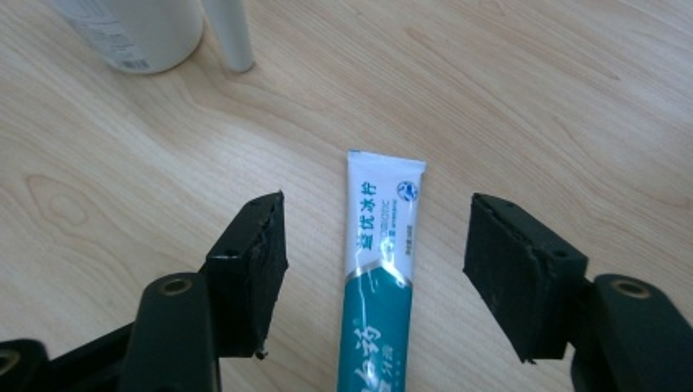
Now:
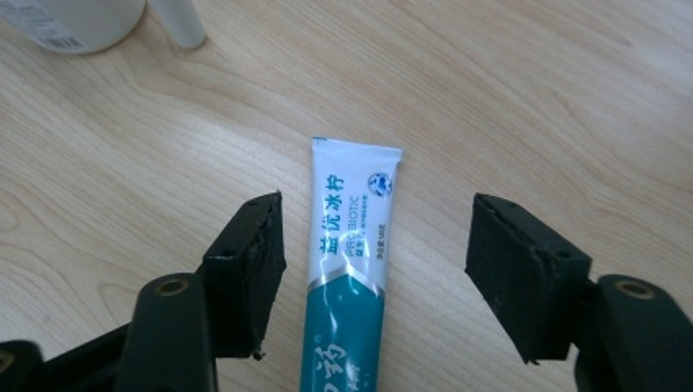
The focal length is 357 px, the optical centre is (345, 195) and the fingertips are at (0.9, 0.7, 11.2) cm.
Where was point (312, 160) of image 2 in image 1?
[348, 169]
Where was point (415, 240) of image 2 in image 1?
[437, 242]
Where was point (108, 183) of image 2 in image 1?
[166, 185]
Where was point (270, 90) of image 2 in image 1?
[309, 109]
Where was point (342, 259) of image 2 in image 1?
[375, 254]
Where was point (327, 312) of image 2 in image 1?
[363, 300]
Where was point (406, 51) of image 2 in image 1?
[426, 79]
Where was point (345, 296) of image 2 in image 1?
[379, 286]
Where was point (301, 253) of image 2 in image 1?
[336, 250]
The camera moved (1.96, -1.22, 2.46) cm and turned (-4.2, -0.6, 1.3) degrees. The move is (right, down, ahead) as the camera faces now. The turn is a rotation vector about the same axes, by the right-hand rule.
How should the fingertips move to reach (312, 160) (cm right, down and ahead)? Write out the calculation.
In image 1: (348, 169)
Lens distortion: small
With the camera's turn undone = (348, 169) rotated by (4.2, 0.6, -1.3) degrees = (351, 142)
Shift in x = 351 − 312 = 39 px
Pixels from centre = 351 − 345 = 6 px
Depth = (focal length × move right − pixels from centre × move ahead) ÷ shift = (357 × 1.96 − 6 × 2.46) ÷ 39 = (699.72 − 14.76) ÷ 39 = 684.96 ÷ 39 = 17.6 cm
Right of the camera = (x − centre x) × depth ÷ focal length = (312 − 345) × 17.6 ÷ 357 = -1.6 cm
Down from the camera = (y − centre y) × depth ÷ focal length = (160 − 195) × 17.6 ÷ 357 = -1.7 cm
From the fingertips = (right, down, depth) − fingertips = (-1.6, -1.7, 17.6) − (0.9, 0.7, 11.2) = (-2.5, -2.4, 6.4) cm
Would closing now pinch that exact spot? no
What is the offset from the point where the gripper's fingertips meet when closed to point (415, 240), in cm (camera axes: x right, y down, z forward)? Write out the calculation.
In image 1: (437, 242)
Lens distortion: small
With the camera's turn undone = (437, 242) rotated by (4.2, 0.6, -1.3) degrees = (441, 214)
Shift in x = 441 − 415 = 26 px
Pixels from centre = 441 − 345 = 96 px
Depth = (focal length × move right − pixels from centre × move ahead) ÷ shift = (357 × 1.96 − 96 × 2.46) ÷ 26 = (699.72 − 236.16) ÷ 26 = 463.56 ÷ 26 = 17.8 cm
Right of the camera = (x − centre x) × depth ÷ focal length = (415 − 345) × 17.8 ÷ 357 = 3.5 cm
Down from the camera = (y − centre y) × depth ÷ focal length = (240 − 195) × 17.8 ÷ 357 = 2.2 cm
From the fingertips = (right, down, depth) − fingertips = (3.5, 2.2, 17.8) − (0.9, 0.7, 11.2) = (2.6, 1.5, 6.6) cm
Would closing now pinch that exact spot? no
